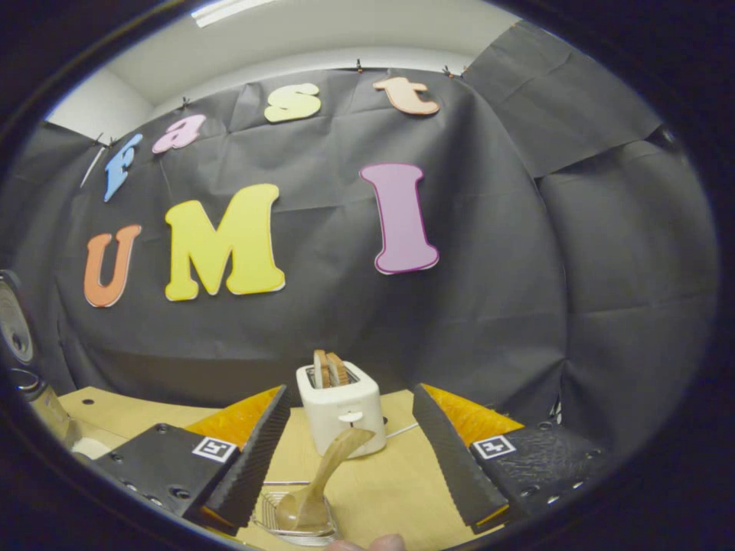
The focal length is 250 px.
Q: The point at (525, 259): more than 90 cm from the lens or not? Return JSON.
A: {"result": false}
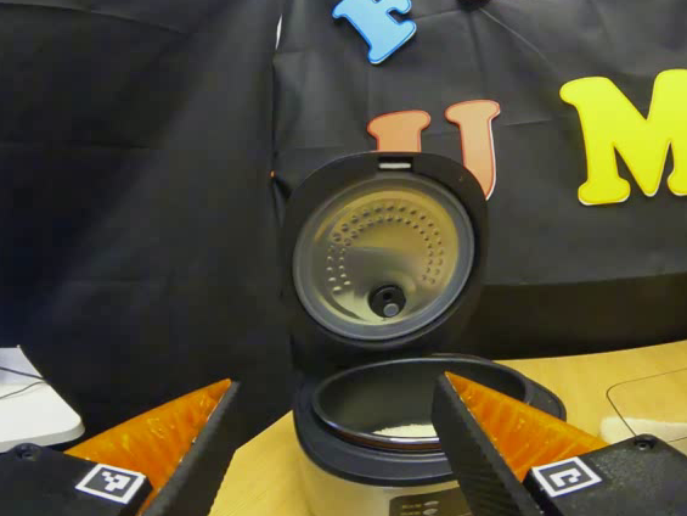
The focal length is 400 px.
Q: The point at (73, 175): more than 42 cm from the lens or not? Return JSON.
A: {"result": true}
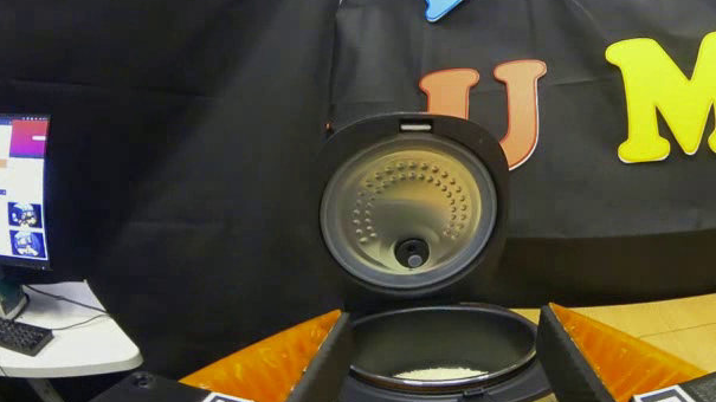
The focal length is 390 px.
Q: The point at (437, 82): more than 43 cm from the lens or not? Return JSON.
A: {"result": true}
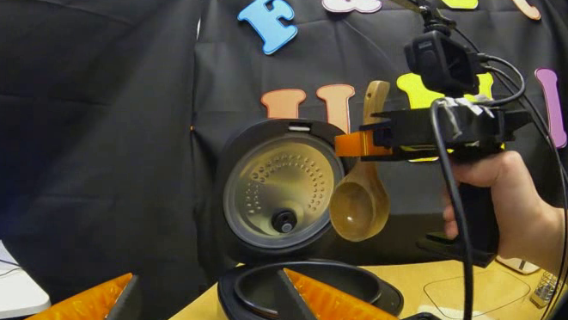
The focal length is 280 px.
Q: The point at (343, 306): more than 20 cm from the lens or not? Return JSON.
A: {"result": false}
